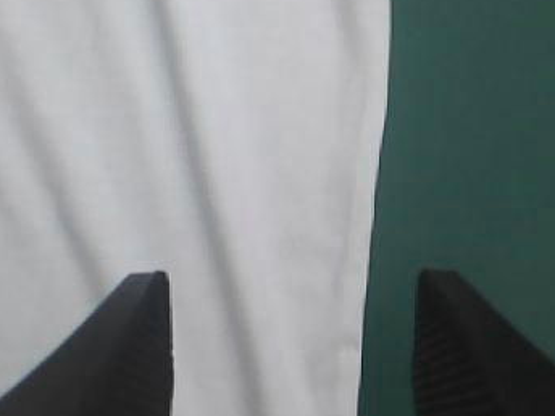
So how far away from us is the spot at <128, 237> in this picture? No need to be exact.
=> ~36 centimetres.
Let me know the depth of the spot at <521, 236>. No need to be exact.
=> ~35 centimetres.
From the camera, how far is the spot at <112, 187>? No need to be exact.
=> ~36 centimetres.
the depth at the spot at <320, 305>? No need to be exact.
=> ~35 centimetres.
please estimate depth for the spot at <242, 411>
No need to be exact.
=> ~35 centimetres.
